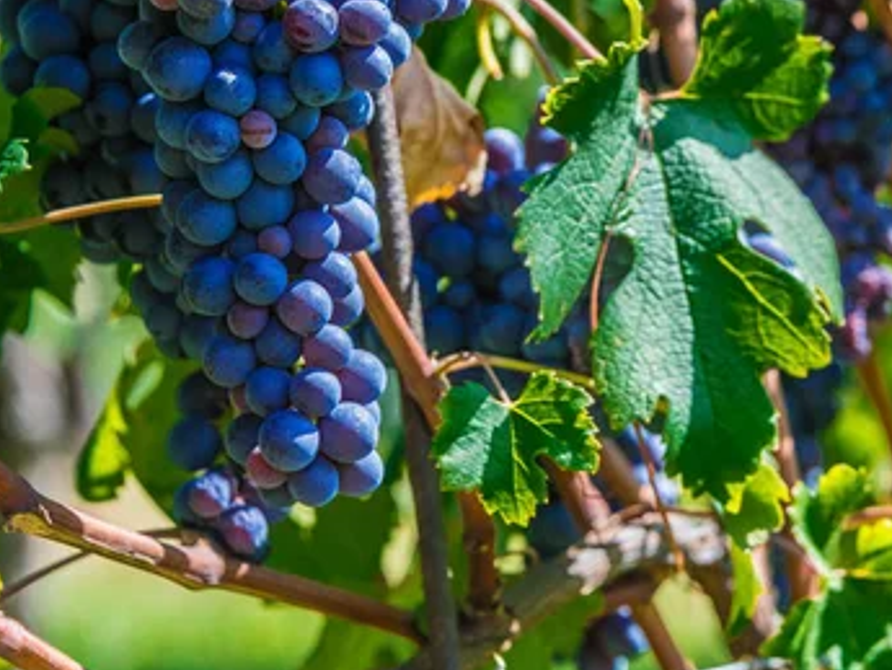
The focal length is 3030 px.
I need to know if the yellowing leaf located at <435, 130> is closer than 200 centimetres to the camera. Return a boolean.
true
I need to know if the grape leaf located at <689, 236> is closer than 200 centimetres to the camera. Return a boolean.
true
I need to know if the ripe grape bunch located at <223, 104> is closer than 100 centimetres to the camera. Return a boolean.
true
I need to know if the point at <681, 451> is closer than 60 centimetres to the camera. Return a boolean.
false
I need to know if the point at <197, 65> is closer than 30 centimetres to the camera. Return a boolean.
false
